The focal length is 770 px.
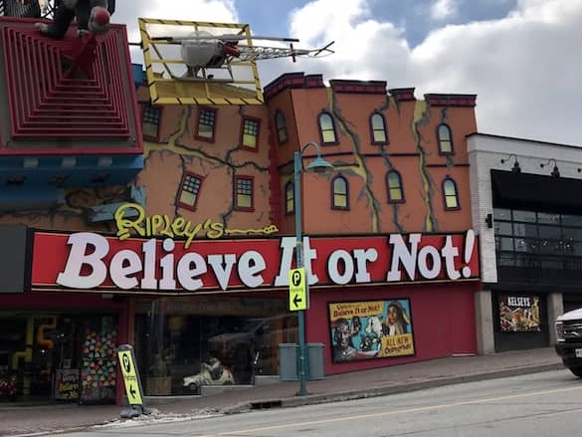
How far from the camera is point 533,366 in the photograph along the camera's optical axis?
70.3 feet

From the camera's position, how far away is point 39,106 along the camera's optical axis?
74.0 feet

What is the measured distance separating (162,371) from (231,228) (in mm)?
6369

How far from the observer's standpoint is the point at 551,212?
31615 mm

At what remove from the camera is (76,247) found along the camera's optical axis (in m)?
22.3

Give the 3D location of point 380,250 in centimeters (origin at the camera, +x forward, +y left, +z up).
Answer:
(2755, -312, -112)

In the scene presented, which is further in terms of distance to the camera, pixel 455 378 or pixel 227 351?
pixel 227 351

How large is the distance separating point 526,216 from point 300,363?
14.1m

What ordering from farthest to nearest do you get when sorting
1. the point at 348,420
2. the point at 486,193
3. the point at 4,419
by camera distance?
the point at 486,193, the point at 4,419, the point at 348,420

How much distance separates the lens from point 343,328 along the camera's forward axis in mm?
27061

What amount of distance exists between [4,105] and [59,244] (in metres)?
4.53

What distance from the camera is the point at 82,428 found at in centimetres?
1705

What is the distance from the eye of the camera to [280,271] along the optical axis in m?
25.8

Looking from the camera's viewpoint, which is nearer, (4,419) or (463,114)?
(4,419)

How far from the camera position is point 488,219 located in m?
29.3

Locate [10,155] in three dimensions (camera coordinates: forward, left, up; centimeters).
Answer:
(2176, 814, 182)

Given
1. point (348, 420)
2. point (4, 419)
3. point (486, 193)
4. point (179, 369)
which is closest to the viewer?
point (348, 420)

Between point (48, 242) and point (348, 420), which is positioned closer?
point (348, 420)

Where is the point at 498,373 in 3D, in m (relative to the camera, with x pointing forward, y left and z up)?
(21.05, -5.46, -4.10)

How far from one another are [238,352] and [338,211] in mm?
6292

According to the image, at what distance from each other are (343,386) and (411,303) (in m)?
7.12

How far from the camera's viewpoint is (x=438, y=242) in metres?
28.3

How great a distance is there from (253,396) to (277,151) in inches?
434
